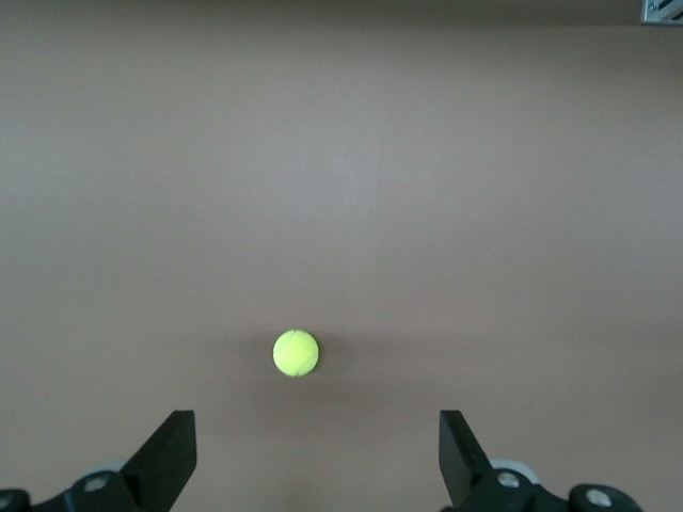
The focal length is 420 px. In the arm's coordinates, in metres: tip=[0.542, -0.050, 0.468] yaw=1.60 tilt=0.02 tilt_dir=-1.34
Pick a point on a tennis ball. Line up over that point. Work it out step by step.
Tennis ball: at (296, 353)
Where the gripper would land: (344, 273)
Gap right in the picture ≈ -0.070 m
Gap up in the picture ≈ -0.107 m
Picture right, in the arm's axes = (cos(yaw), sin(yaw)) = (cos(1.60), sin(1.60)) = (-0.029, 1.000)
Picture up, in the arm's axes = (-sin(yaw), cos(yaw)) = (-1.000, -0.029)
Move = gap right × picture right + gap up × picture up = -0.070 × (-0.029, 1.000) + (-0.107) × (-1.000, -0.029) = (0.109, -0.067) m
Goal = tip + move = (0.542, -0.050) + (0.109, -0.067) = (0.651, -0.117) m
Length of the move = √(0.109² + (-0.067)²) = 0.128 m
Lined up before the move (within 0.02 m)? 0.128 ≥ 0.02, so no
